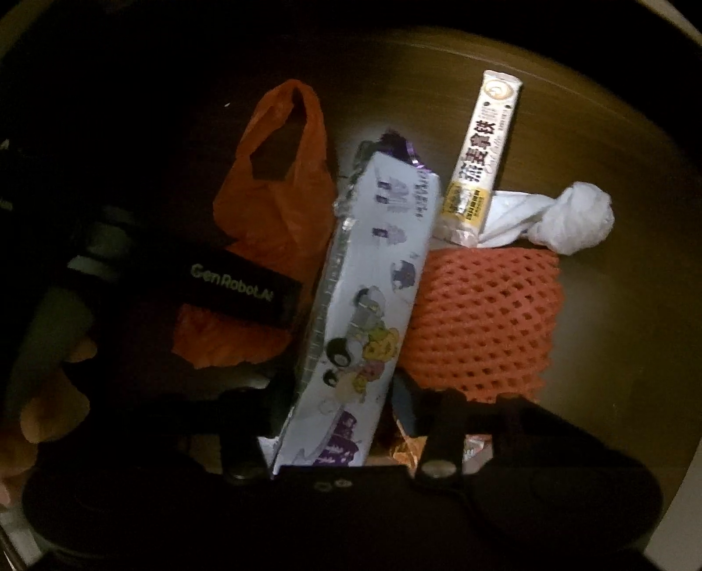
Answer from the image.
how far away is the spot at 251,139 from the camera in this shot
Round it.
20 cm

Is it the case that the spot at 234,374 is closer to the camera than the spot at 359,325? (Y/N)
N

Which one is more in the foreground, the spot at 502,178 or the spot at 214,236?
the spot at 502,178

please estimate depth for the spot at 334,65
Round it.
20 cm

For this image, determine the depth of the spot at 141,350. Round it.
22 cm

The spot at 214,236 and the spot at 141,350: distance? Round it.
11 cm

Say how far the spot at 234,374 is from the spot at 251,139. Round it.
16 cm

